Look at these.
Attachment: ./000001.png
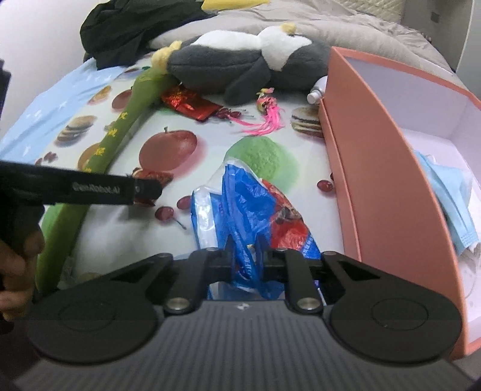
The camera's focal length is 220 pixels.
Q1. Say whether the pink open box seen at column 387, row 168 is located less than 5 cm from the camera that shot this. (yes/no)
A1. no

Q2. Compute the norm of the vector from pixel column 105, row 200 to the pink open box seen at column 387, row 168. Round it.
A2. 19 cm

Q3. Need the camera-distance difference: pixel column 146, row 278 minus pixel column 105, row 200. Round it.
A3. -6 cm

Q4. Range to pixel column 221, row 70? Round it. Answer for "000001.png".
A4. 31 cm

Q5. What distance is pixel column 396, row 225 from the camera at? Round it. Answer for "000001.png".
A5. 11 cm

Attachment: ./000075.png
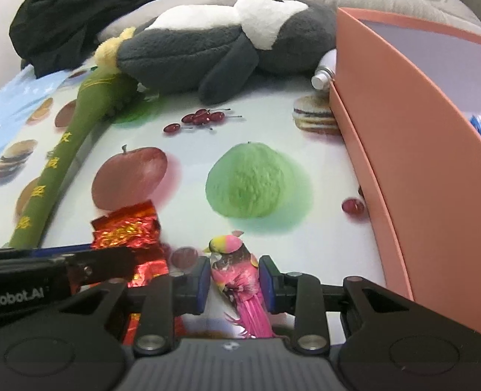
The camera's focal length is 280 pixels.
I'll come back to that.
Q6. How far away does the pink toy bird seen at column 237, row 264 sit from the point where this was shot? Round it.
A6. 14 cm

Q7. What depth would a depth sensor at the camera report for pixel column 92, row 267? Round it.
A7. 11 cm

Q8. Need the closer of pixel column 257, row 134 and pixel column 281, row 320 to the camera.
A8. pixel column 281, row 320

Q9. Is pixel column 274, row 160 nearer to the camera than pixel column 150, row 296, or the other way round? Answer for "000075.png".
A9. pixel column 150, row 296

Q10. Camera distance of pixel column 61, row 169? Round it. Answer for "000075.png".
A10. 24 cm

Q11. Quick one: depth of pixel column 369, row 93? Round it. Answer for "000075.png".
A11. 18 cm

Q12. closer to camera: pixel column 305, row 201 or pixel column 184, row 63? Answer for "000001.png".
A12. pixel column 305, row 201

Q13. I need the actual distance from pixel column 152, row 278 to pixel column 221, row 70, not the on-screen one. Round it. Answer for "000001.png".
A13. 32 cm

